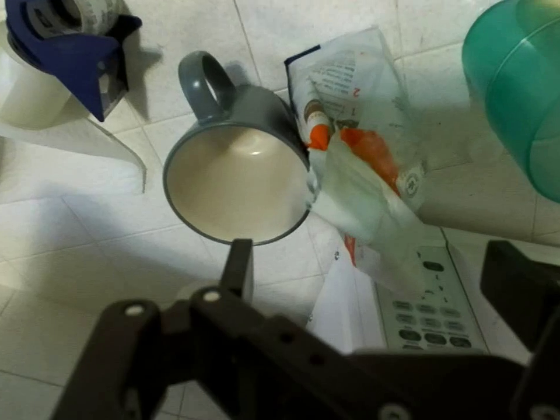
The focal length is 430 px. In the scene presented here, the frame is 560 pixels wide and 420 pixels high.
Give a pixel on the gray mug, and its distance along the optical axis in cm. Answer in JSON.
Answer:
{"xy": [239, 174], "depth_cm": 33.6}

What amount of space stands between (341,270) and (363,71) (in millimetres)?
199

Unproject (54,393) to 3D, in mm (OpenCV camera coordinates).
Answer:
(-232, 189, 443)

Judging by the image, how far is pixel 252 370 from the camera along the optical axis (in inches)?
3.66

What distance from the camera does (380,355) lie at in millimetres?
97

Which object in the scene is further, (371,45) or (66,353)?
(66,353)

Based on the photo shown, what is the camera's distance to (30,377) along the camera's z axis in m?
0.444

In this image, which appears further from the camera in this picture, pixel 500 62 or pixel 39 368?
pixel 39 368

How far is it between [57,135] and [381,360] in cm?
31.5

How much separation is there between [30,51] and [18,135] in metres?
0.064

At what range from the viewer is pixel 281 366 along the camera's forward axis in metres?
0.082

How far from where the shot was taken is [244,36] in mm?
314

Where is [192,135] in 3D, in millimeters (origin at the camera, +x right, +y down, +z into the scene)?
(-52, -44, 254)

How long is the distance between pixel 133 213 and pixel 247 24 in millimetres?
214

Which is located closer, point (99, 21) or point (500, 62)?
point (500, 62)

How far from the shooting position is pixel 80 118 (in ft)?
1.118

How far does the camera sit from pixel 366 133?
24.1cm

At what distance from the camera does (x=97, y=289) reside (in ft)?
1.626
